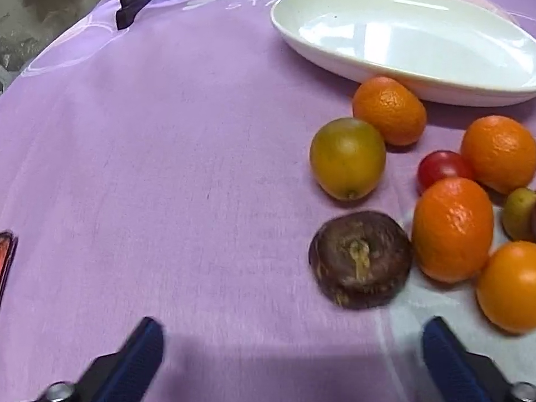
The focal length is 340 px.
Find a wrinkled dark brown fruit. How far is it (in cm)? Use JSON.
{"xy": [360, 253], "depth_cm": 13.1}
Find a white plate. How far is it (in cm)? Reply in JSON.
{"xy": [450, 49], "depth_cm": 26.1}
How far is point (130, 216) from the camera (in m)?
0.169
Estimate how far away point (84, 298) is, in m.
0.143
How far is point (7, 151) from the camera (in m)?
0.217
